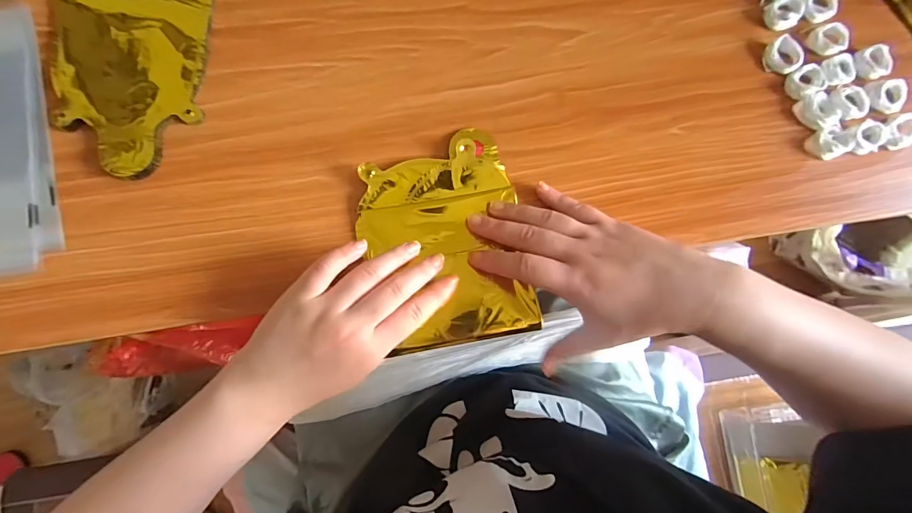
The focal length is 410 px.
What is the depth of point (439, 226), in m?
0.328
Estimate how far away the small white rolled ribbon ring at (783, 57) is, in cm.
36.2
